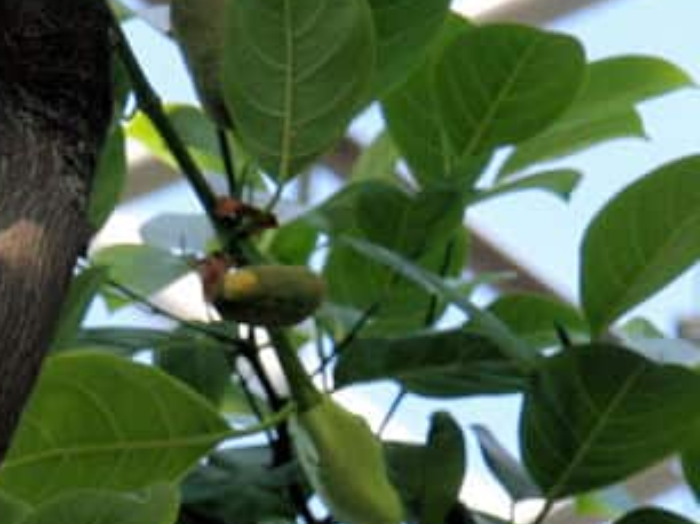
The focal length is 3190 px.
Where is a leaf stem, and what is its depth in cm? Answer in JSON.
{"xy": [165, 126], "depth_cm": 118.7}
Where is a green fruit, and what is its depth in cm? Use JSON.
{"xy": [207, 1], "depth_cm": 118.0}
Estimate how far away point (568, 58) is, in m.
1.546
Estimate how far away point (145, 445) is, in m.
1.309
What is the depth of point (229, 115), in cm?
123.2
